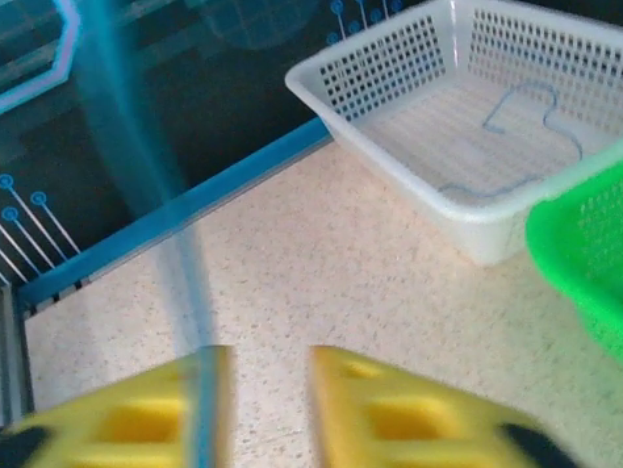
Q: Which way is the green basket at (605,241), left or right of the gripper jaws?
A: The lateral correction needed for the green basket at (605,241) is to the right.
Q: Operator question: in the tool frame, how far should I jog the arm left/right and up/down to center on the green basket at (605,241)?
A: To line the gripper up with the green basket at (605,241) in its own frame, it should move 0.253 m right and 0.137 m down.
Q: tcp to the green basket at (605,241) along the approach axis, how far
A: The gripper's remaining advance to be level with the green basket at (605,241) is 0.255 m.
